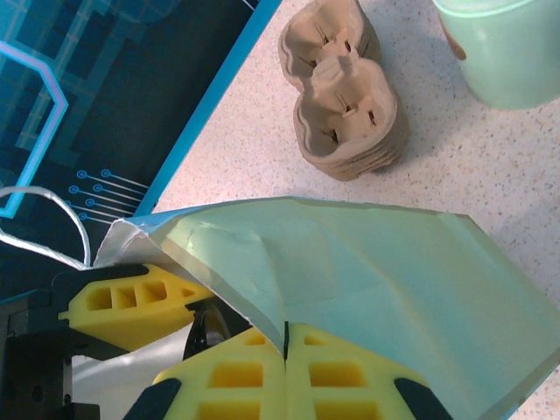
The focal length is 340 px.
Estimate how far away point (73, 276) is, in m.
0.149
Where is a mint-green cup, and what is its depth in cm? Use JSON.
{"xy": [504, 41], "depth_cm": 24.9}
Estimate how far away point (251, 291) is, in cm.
9.1
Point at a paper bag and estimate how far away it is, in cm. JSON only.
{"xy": [246, 251], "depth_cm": 10.4}
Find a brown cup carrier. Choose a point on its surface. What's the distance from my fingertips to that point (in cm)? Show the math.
Where the fingertips would meet: pixel (286, 340), depth ≈ 9.3 cm
Brown cup carrier: pixel (351, 122), depth ≈ 38.1 cm
Ahead = object depth − fingertip depth = 38.1 − 9.3 = 28.8 cm
Right of the fingertips ≈ 7.7 cm
Down from the fingertips ≈ -13.6 cm
Distance = √(ahead² + right² + down²) = √(28.8² + 7.7² + (-13.6)²) = 32.8 cm
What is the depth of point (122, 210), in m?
0.757
